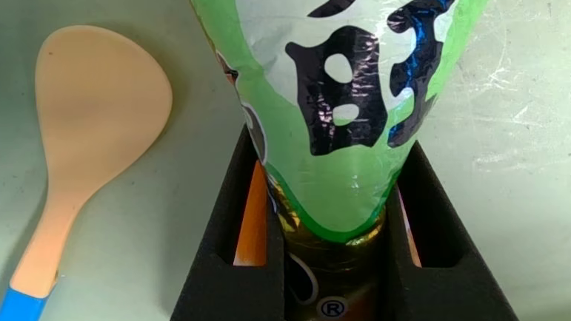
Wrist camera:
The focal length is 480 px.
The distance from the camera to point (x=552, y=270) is 7 in.
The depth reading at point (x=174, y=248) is 7 in.
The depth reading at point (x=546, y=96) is 6 in.
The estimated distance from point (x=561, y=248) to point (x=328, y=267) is 5 in.
